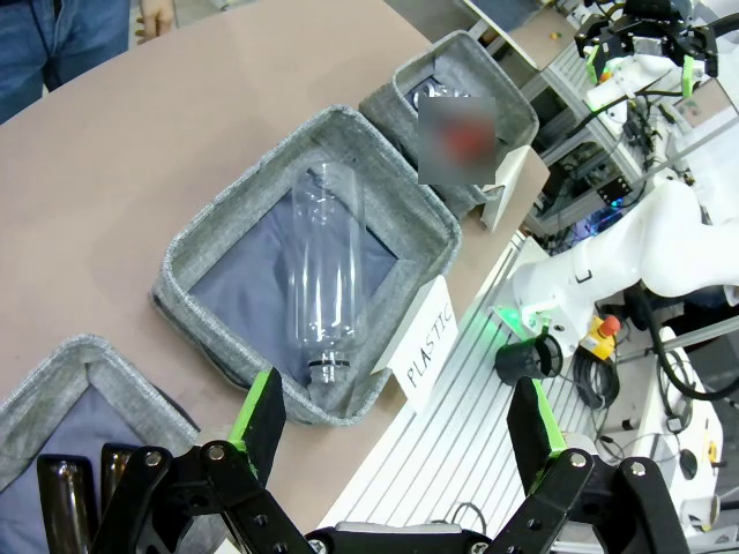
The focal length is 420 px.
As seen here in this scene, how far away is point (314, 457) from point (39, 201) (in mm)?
412

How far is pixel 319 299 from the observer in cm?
46.5

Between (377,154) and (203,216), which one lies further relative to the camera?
(377,154)

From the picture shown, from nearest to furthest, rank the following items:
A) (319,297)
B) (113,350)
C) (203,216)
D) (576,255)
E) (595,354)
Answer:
(113,350)
(203,216)
(319,297)
(576,255)
(595,354)

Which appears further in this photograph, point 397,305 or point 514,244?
point 514,244

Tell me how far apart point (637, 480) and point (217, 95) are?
0.579m

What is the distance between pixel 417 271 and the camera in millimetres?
528

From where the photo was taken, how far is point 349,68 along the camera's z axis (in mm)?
623

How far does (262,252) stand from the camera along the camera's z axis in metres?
0.452

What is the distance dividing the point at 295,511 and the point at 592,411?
2.426 ft

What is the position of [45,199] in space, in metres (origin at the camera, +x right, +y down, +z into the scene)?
(-0.354, -0.092, 0.355)

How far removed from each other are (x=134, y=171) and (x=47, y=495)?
35.0 centimetres

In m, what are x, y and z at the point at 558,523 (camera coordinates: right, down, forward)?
(0.040, 0.051, 0.073)

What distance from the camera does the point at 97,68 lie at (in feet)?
1.386

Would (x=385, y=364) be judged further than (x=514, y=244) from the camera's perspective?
No

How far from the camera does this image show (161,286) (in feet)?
1.069

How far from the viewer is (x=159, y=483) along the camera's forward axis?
3.36 inches

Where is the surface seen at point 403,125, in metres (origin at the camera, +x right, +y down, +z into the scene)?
(0.044, -0.204, 0.515)

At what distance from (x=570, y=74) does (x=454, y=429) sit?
1562 millimetres

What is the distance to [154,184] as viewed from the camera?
1.386ft

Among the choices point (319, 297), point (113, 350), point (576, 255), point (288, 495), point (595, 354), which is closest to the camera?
point (113, 350)

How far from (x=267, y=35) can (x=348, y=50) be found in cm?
14.2

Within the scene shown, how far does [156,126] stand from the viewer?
442 mm
